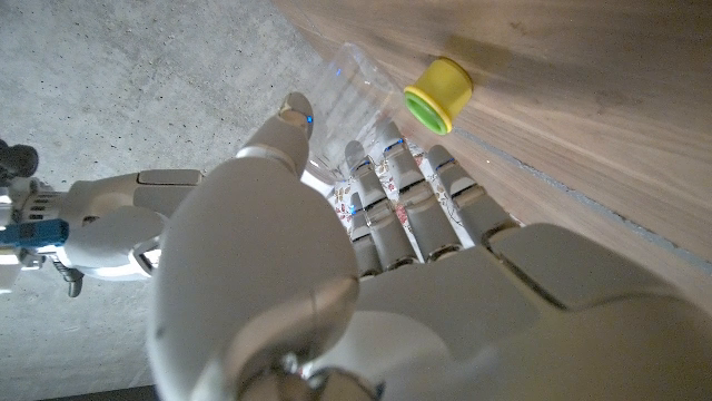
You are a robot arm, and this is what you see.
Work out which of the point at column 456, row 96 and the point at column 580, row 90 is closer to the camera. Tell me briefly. The point at column 580, row 90 is nearer the lens.
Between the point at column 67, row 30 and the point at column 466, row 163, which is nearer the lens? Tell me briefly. The point at column 466, row 163, by the look of it.
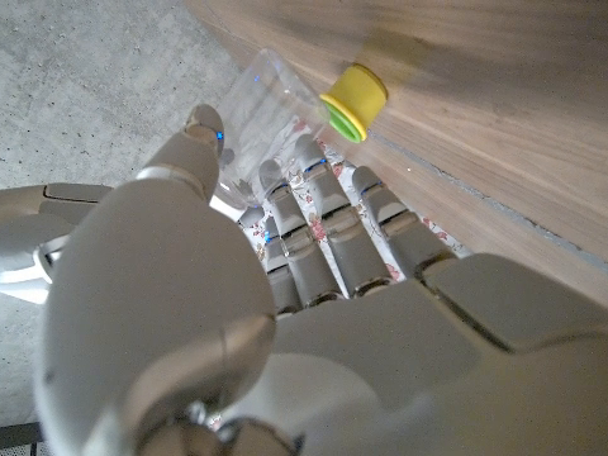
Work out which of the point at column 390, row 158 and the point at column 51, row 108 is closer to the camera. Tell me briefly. The point at column 390, row 158 is nearer the lens.
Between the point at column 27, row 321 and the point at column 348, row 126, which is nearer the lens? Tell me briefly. The point at column 348, row 126, by the look of it.
